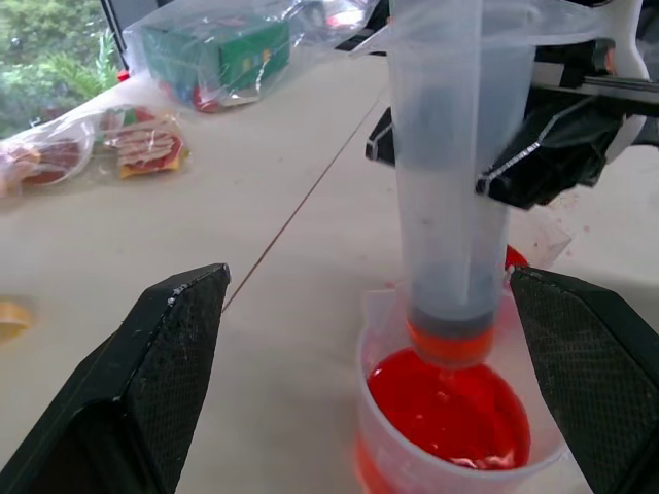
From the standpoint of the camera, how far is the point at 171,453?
66mm

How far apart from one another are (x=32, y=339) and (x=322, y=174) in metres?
0.297

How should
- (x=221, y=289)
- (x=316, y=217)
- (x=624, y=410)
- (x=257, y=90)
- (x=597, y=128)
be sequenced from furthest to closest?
(x=257, y=90) → (x=316, y=217) → (x=597, y=128) → (x=221, y=289) → (x=624, y=410)

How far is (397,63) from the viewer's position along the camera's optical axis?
0.307 feet

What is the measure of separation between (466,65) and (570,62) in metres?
0.068

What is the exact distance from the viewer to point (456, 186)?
102 millimetres

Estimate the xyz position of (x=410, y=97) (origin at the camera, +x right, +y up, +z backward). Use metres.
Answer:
(0.020, 0.037, -0.096)

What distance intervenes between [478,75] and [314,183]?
34.6 cm

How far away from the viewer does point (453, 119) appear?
0.307 feet

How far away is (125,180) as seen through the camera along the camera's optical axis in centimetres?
43.6

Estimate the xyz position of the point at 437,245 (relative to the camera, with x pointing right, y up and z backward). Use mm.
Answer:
(32, 2, -117)

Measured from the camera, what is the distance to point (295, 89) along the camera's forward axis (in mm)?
590

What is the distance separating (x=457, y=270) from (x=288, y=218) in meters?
0.281

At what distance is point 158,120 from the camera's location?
1.526ft

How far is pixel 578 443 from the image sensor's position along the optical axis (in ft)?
0.240

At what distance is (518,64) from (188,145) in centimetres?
45.4

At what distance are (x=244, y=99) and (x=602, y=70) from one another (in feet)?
1.596

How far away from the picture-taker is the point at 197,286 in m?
0.082

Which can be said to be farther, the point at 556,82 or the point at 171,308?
the point at 556,82

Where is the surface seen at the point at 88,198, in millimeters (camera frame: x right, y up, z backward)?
(-247, 56, -416)

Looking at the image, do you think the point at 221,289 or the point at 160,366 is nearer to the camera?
the point at 160,366

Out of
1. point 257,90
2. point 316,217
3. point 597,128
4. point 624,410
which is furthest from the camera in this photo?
point 257,90

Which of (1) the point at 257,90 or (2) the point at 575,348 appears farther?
(1) the point at 257,90
